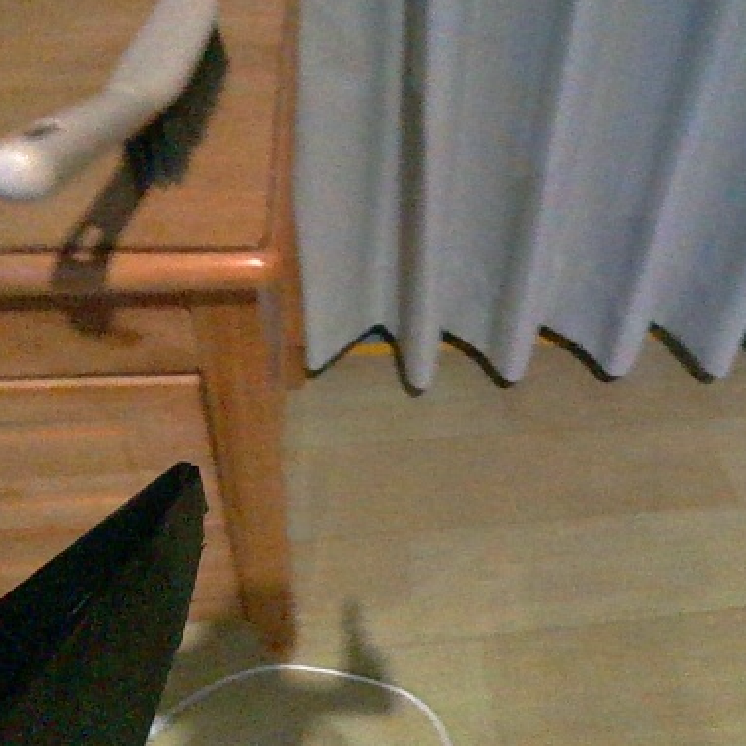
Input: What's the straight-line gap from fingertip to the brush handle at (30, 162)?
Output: 25.5cm
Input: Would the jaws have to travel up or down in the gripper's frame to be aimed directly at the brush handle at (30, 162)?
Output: down
